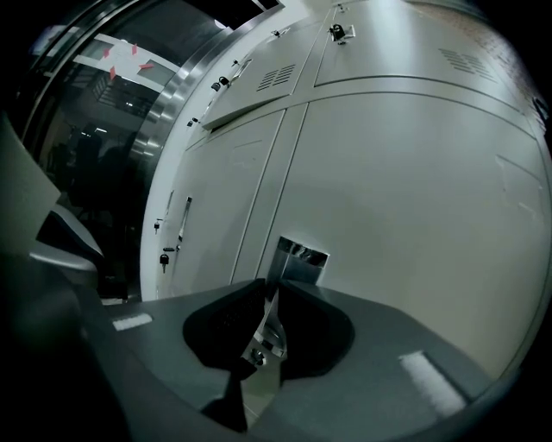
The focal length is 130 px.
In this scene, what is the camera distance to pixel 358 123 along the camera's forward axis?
0.280 ft

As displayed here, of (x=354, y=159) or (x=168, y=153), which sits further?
(x=168, y=153)

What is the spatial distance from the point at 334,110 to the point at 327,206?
99 mm

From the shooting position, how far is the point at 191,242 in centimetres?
22.3

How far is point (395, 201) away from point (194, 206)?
0.305m

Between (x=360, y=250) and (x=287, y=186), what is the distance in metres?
0.079

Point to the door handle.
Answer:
(264,336)

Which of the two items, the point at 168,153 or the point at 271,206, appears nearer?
the point at 271,206

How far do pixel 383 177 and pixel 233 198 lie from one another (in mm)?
158

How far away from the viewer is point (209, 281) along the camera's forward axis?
0.166 meters

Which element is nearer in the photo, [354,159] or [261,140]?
[354,159]

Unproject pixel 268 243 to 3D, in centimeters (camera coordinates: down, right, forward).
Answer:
(2.4, -0.7, 11.8)

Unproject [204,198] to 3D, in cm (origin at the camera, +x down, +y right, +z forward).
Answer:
(-3.6, -13.0, 22.0)

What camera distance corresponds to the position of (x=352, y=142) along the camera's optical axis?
0.087 meters

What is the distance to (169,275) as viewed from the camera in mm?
307

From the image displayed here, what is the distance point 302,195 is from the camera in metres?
0.107

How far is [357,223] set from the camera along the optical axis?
0.257 ft

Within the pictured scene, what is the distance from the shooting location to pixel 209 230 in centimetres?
18.7
